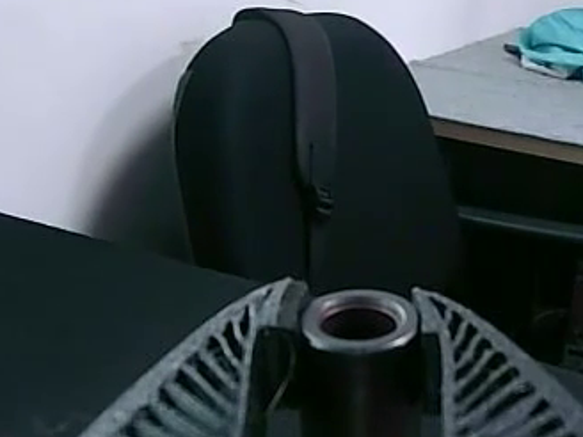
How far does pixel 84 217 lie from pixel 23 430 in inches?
16.17

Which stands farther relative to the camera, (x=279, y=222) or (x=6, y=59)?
(x=279, y=222)

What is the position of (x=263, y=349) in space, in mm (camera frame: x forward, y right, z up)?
(119, -4, -19)

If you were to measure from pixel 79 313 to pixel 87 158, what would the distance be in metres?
0.300

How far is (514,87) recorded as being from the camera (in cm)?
131.3

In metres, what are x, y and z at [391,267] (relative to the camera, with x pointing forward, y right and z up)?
(0.912, 0.114, -0.056)

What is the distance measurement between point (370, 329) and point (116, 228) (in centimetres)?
72.3

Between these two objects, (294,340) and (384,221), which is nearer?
(294,340)

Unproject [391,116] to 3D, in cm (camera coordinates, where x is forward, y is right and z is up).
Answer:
(95.2, 12.0, 12.3)

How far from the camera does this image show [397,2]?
134.0 cm

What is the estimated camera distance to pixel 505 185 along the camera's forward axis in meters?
1.172

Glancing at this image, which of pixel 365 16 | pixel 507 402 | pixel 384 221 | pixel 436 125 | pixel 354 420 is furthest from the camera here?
pixel 365 16

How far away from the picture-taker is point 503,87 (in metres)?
1.307

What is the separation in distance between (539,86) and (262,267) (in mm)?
785

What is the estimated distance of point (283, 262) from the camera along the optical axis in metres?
0.793

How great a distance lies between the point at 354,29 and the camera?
0.935 m

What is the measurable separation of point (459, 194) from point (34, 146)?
0.668m

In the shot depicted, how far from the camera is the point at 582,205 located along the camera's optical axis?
3.862ft

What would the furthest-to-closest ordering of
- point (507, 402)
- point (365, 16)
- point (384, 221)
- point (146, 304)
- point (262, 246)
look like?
1. point (365, 16)
2. point (384, 221)
3. point (262, 246)
4. point (146, 304)
5. point (507, 402)

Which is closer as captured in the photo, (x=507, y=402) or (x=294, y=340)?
(x=507, y=402)

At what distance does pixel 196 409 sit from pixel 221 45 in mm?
696

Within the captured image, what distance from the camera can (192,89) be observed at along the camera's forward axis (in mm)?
748

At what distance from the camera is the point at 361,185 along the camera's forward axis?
0.886m
